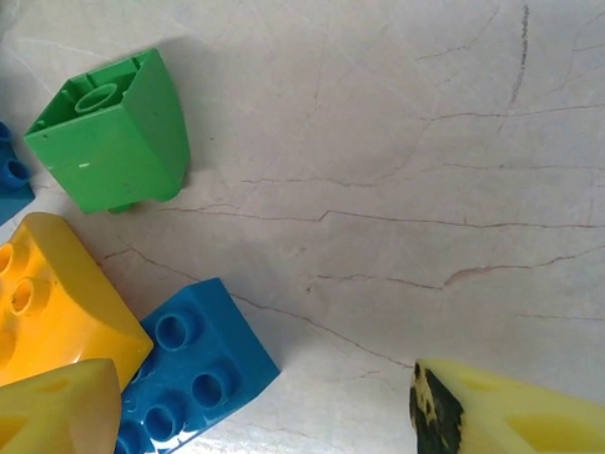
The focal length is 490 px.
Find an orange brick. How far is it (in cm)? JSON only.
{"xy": [50, 311], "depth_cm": 11.7}
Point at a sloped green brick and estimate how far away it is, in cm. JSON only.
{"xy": [119, 136], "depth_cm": 12.1}
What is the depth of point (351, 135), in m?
0.129
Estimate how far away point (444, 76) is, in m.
0.122
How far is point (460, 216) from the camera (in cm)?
12.0
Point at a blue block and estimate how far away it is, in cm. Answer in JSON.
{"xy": [190, 379], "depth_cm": 12.1}
